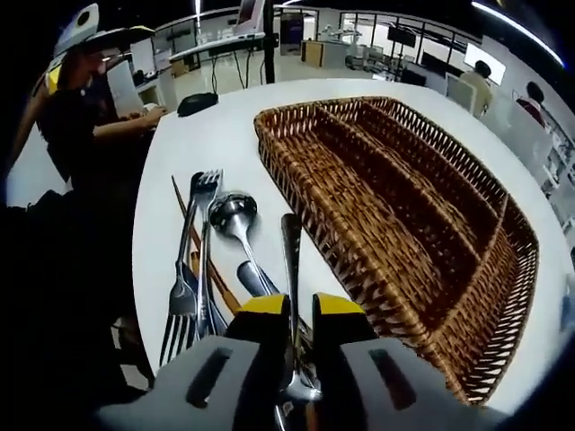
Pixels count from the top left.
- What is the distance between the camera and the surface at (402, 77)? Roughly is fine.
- 279 centimetres.
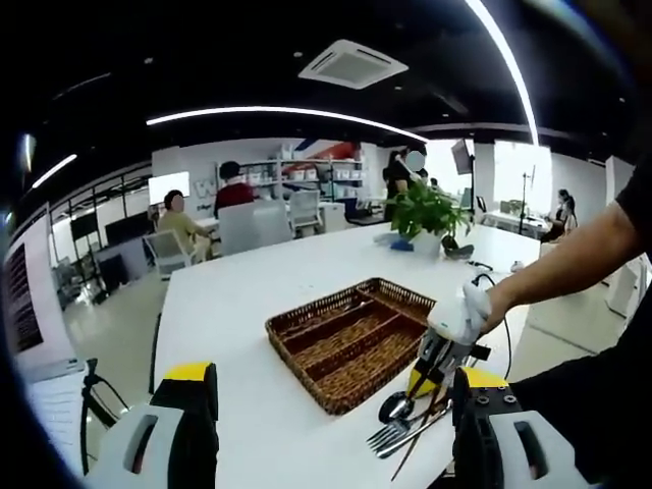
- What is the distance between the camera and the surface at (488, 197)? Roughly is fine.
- 397 centimetres.
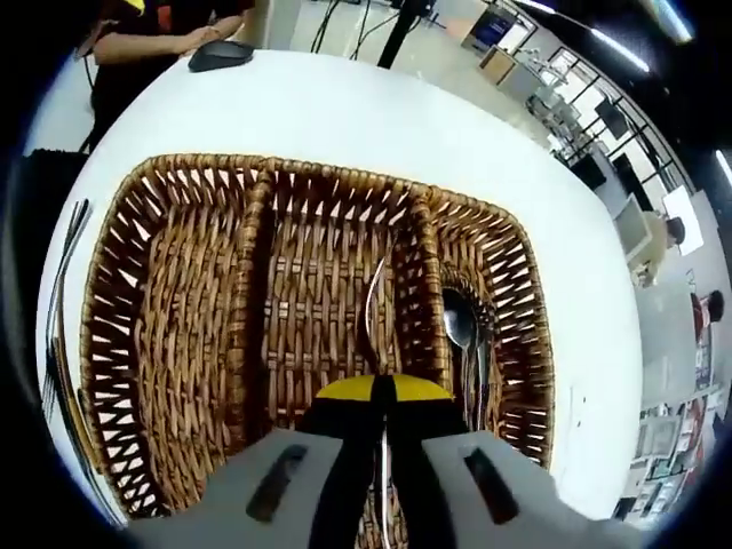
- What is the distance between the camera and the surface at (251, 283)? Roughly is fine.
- 9 centimetres.
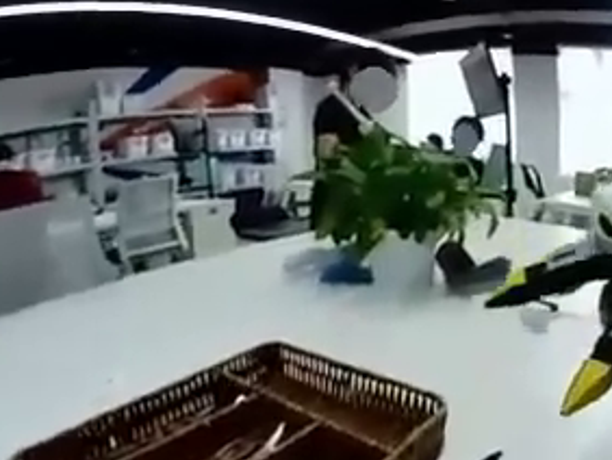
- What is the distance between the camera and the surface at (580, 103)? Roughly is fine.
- 416 centimetres.
